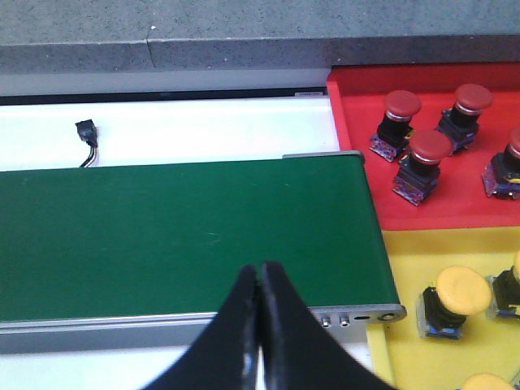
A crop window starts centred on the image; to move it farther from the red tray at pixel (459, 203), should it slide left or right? left
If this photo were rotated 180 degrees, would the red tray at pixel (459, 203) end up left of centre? yes
